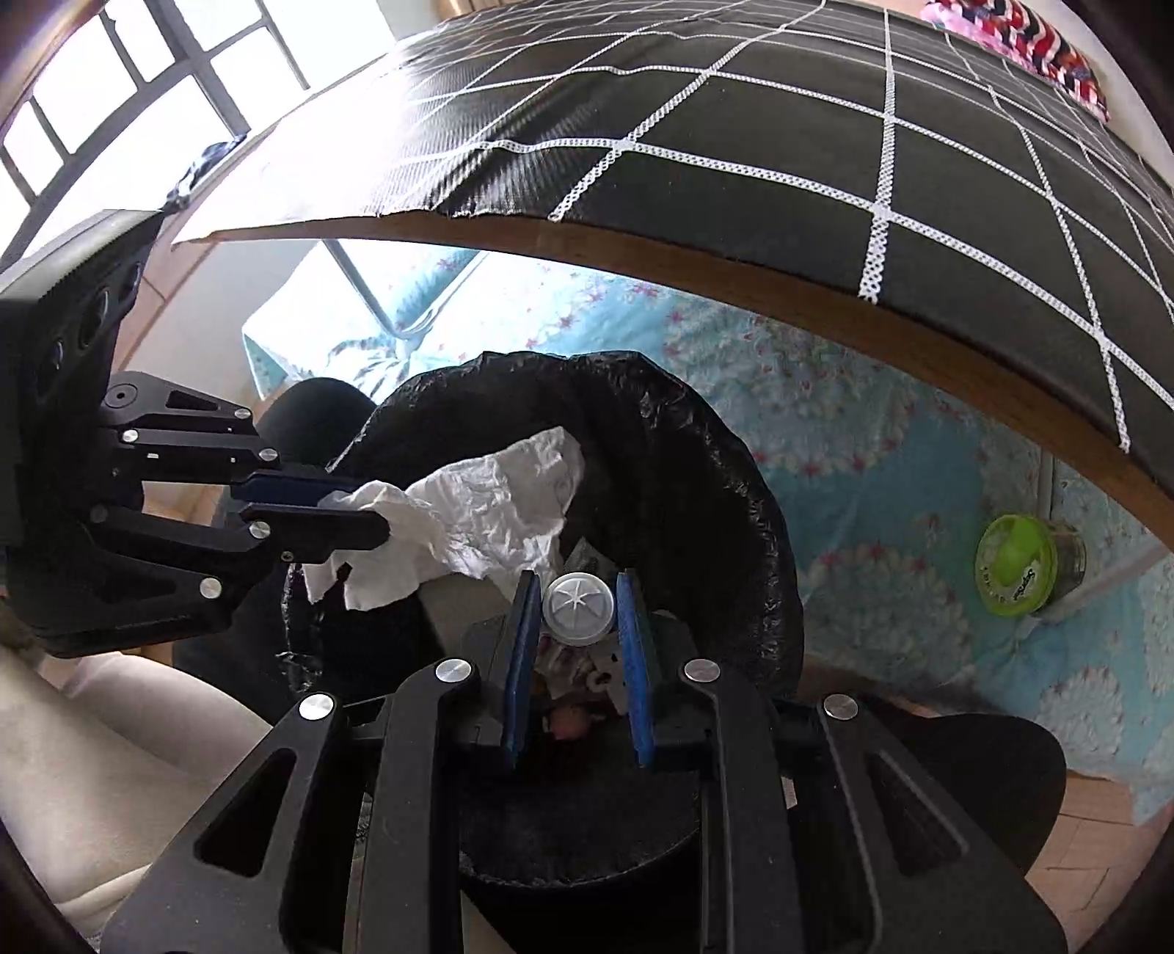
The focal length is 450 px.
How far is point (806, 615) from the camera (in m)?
0.270
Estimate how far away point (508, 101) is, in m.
0.096
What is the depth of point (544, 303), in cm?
41.2
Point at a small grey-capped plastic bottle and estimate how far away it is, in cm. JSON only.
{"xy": [578, 607], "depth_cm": 11.7}
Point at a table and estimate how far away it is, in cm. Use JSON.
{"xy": [734, 133], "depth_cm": 6.5}
